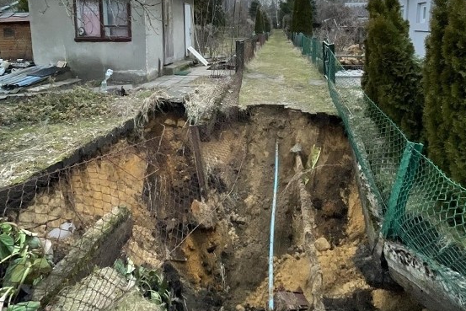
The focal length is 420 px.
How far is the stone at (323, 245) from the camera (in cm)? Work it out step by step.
Endpoints: (314, 244), (330, 244)
Physical size ≈ 20.3 cm
Size in pixels = 330 − 314 = 16 px
Distance from the camera = focal length × physical size / size in pixels = 420 × 20.3 / 16 = 532.9 cm
